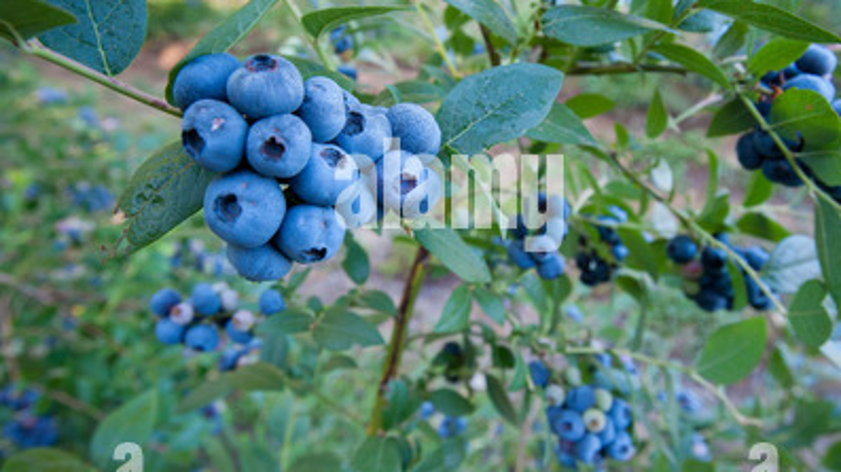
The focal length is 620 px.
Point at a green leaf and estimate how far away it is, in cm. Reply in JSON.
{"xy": [767, 17], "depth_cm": 15.6}
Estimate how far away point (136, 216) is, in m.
0.13
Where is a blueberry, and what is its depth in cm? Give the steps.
Pixel: (244, 208)
Endpoints: (204, 202), (282, 214)
Span in the image = √((282 - 204)² + (214 - 202)²) = 79 px
Real span ≈ 1.5 cm
Distance = focal length · real span / span in the image = 620 · 1.5 / 79 = 11.8 cm
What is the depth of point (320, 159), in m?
0.12
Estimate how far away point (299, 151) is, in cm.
11.5
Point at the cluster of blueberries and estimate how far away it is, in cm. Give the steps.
Pixel: (297, 159)
Endpoints: (183, 128), (439, 197)
Span in the image = √((439 - 183)² + (197 - 128)²) = 265 px
Real span ≈ 5.2 cm
Distance = focal length · real span / span in the image = 620 · 5.2 / 265 = 12.2 cm
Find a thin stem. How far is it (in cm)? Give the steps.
Pixel: (98, 77)
Endpoints: (24, 43), (179, 115)
Span in the image = √((179 - 24)² + (115 - 43)²) = 171 px
Real span ≈ 3.5 cm
Distance = focal length · real span / span in the image = 620 · 3.5 / 171 = 12.7 cm
